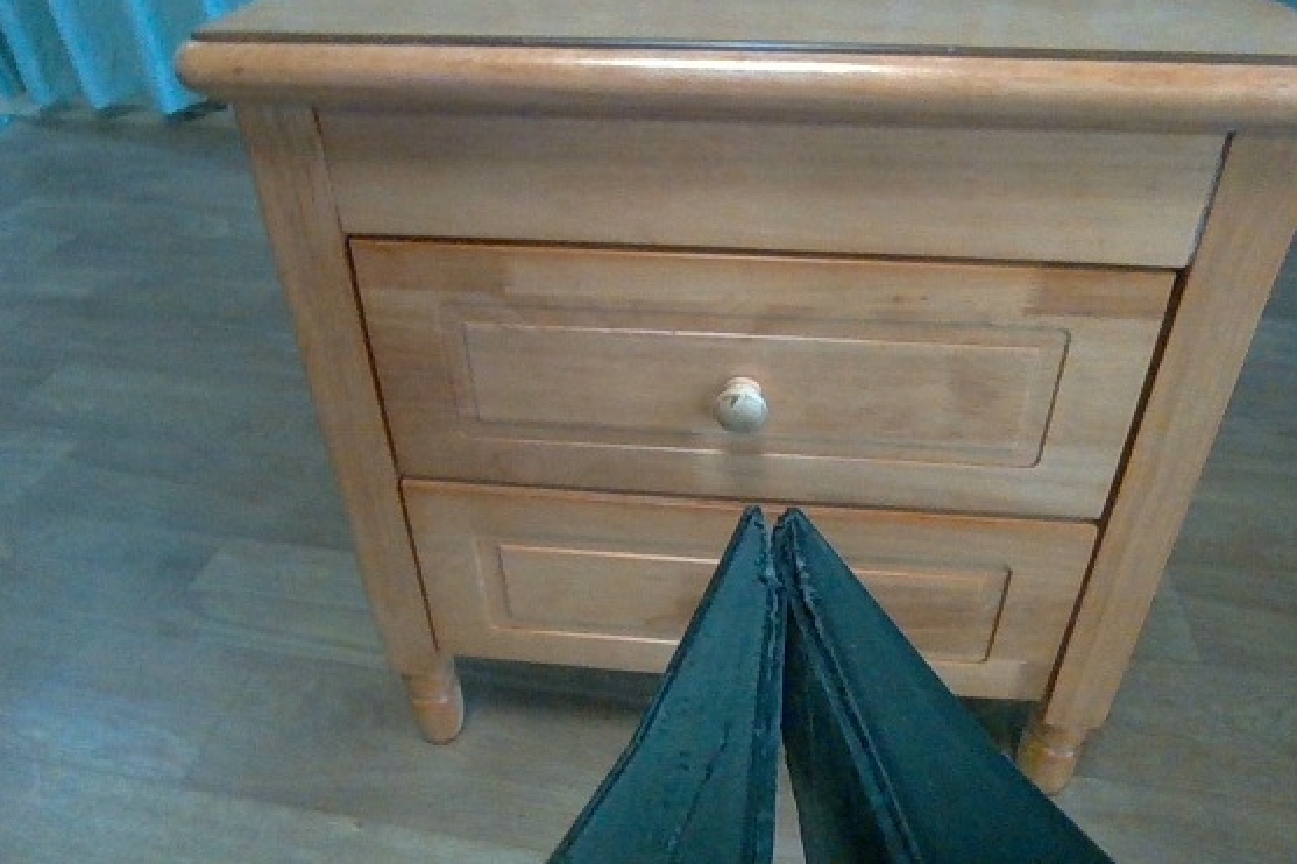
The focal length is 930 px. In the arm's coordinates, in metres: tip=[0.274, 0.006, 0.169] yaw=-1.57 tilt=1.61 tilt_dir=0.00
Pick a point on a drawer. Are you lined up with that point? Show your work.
Drawer: pixel (923, 385)
Going straight down, the gripper lands: below the image
Offset right in the image ≈ 0.104 m
Offset up in the image ≈ 0.296 m
Image right, in the arm's axes = (cos(yaw), sin(yaw)) = (cos(-1.57), sin(-1.57)) = (0.001, -1.000)
Image up, in the arm's axes = (-sin(yaw), cos(yaw)) = (1.000, 0.001)
Move = offset right · image right + offset up · image up = 0.104 · (0.001, -1.000) + 0.296 · (1.000, 0.001) = (0.296, -0.104) m
Goal = tip + move = (0.274, 0.006) + (0.296, -0.104) = (0.570, -0.098) m
Length of the move = √(0.296² + (-0.104)²) = 0.314 m
Lined up (within 0.02 m)? 0.314 ≥ 0.02, so no
